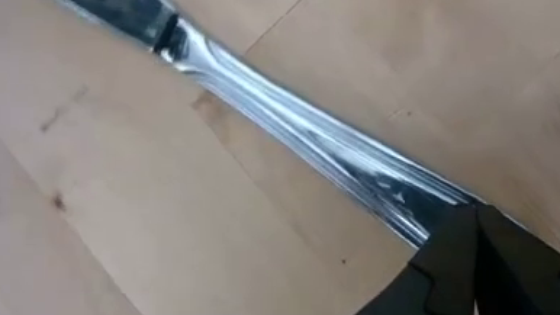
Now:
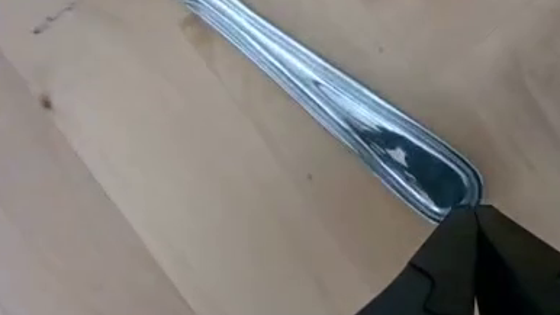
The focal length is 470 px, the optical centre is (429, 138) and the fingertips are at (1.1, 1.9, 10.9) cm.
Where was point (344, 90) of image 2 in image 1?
[359, 148]
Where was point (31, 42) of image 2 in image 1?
[39, 140]
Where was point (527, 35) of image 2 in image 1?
out of view
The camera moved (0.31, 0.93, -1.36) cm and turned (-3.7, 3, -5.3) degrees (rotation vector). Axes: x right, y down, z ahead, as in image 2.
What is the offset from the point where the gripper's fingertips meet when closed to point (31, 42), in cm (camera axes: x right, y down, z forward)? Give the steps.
Same point in image 1: (39, 140)
Lens distortion: small
Corrected for the turn = (39, 140) rotated by (3.7, -3, 5.3) degrees = (-3, 70)
Disparity in x = -3 - 31 = -34 px
Pixels from centre = -3 - 429 = -432 px
Depth = (focal length * move right - pixels from centre * move ahead) / disparity = (470 * 0.31 - (-432) * (-1.36)) / (-34) = (145.7 - 587.52) / (-34) = -441.82 / (-34) = 13.0 cm
Right of the camera: about -11.2 cm
Down from the camera: about -2.7 cm
From the fingertips = (right, down, depth) - fingertips = (-11.2, -2.7, 13.0) - (1.1, 1.9, 10.9) = (-12.3, -4.6, 2.1) cm
Between the fingers? no
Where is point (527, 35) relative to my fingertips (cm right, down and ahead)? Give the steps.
Same point in image 1: out of view, so can't triangulate
Estimated depth: about 12.5 cm
Right of the camera = (x - centre x) * depth / focal length = (527 - 429) * 12.5 / 470 = 2.6 cm
Down from the camera = (y - centre y) * depth / focal length = (35 - 138) * 12.5 / 470 = -2.7 cm
From the fingertips = (right, down, depth) - fingertips = (2.6, -2.7, 12.5) - (1.1, 1.9, 10.9) = (1.5, -4.6, 1.6) cm
Between the fingers? no
